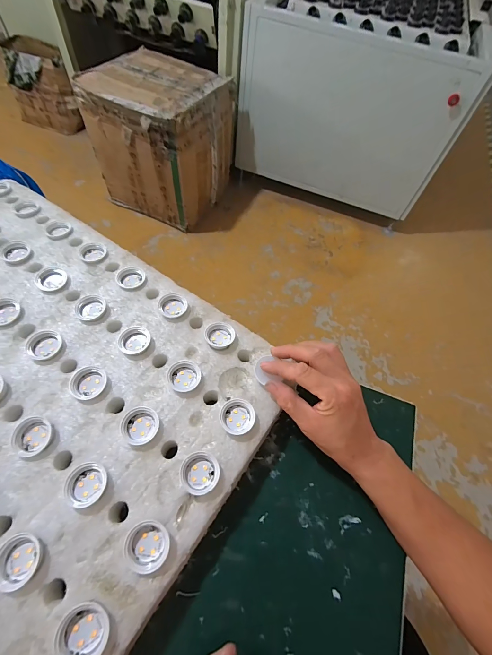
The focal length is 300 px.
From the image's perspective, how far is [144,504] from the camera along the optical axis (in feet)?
0.840

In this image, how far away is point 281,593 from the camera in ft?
0.854

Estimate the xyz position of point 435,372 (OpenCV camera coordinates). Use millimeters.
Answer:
(802, 189, 1261)

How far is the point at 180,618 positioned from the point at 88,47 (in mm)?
2548

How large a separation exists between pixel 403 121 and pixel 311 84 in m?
0.474

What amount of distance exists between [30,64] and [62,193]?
859 millimetres

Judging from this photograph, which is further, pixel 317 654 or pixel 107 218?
pixel 107 218

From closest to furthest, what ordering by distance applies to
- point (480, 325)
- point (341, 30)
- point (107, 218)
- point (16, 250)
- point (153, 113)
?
point (16, 250) < point (153, 113) < point (341, 30) < point (480, 325) < point (107, 218)

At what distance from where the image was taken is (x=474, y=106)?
1.205 metres

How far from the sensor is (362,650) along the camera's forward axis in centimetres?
24.5

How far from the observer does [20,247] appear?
15.54 inches

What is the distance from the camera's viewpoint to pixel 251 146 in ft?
5.571

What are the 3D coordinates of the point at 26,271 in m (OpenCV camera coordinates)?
(-0.277, -0.070, 0.376)

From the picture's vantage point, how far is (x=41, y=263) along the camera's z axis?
0.385 meters

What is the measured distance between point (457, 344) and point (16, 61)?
298.6 cm

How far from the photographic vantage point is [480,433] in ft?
3.792

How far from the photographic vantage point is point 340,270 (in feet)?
5.092

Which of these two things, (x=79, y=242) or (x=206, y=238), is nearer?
(x=79, y=242)

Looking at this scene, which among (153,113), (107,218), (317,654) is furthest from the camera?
(107,218)

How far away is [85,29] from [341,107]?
1516 mm

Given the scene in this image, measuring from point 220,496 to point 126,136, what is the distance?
1480mm

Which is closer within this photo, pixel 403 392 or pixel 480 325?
pixel 403 392

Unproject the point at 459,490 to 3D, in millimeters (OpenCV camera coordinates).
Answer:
(747, 571, 1044)
